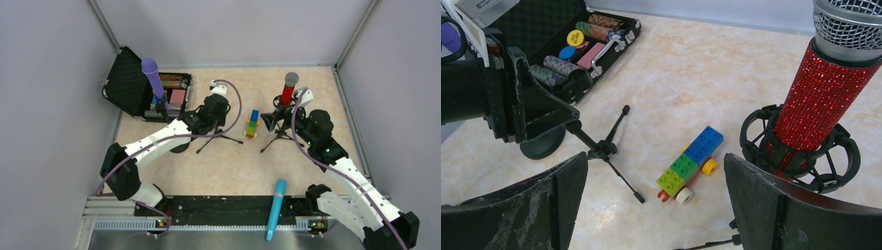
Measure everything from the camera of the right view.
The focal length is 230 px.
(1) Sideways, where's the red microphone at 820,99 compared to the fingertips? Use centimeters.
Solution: 10.8 centimeters to the right
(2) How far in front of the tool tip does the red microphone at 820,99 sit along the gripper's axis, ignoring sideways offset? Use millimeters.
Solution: about 26 millimeters
